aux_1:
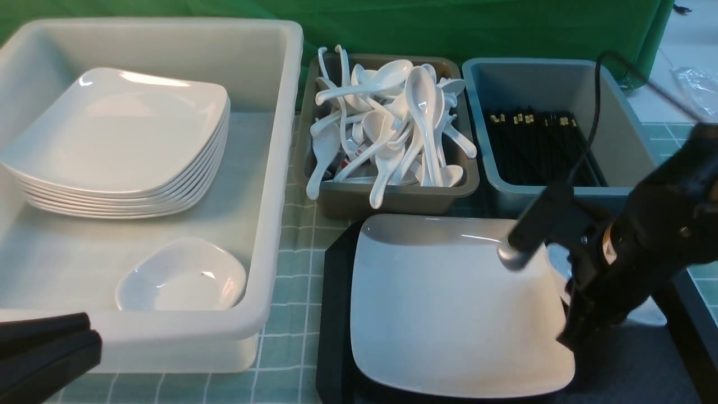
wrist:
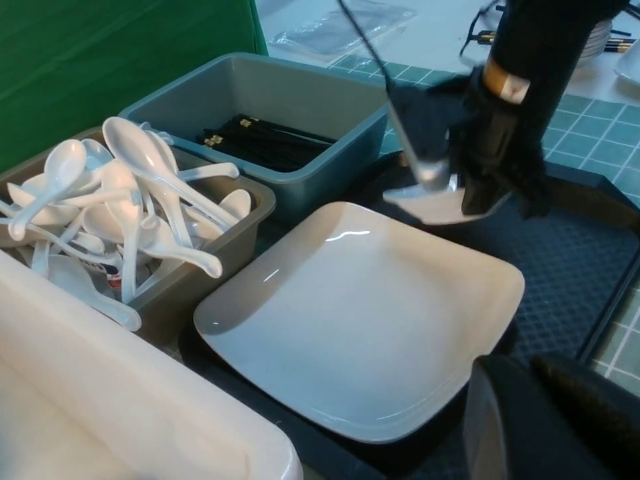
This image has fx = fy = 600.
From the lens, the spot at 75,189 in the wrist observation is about 600 mm away.
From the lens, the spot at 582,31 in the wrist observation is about 389 mm away.
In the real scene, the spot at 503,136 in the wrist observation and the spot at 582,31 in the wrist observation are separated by 83 mm, point to point.
